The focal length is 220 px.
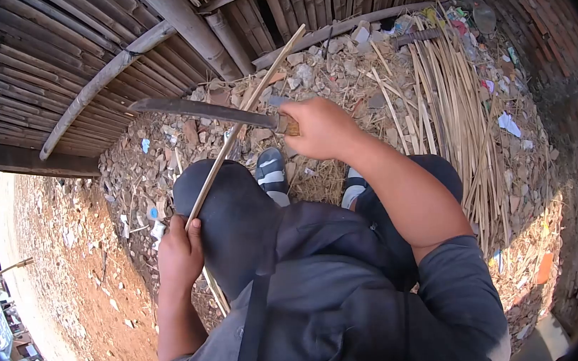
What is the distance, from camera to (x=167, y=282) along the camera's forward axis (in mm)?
276

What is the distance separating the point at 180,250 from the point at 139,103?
0.747 ft

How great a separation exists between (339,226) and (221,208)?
206 millimetres

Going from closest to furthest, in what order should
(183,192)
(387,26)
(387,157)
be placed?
(387,157) < (183,192) < (387,26)

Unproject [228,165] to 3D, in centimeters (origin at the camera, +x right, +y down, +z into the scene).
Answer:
(-11.4, -2.8, 40.0)

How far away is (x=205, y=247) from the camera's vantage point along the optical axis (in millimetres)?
392

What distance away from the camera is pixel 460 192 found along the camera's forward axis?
1.081 ft

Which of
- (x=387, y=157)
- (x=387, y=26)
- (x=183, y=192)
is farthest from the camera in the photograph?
(x=387, y=26)

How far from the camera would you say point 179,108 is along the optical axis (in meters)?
0.255

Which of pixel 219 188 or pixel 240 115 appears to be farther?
pixel 219 188

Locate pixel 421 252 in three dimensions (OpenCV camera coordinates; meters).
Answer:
(0.216, 0.119, 0.296)

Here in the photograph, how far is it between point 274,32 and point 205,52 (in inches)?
10.33

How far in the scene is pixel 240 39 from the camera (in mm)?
612

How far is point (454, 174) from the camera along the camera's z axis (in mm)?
326

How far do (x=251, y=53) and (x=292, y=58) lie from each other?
15.2 cm

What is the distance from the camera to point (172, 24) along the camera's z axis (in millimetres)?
406

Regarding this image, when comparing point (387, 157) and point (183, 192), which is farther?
point (183, 192)

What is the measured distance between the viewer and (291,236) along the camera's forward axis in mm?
327

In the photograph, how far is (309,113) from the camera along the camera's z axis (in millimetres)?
290

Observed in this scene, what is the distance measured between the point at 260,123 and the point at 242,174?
142mm

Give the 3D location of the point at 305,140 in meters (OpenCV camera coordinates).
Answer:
(0.023, -0.057, 0.310)

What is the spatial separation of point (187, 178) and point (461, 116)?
913 mm

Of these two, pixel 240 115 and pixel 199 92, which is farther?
pixel 199 92
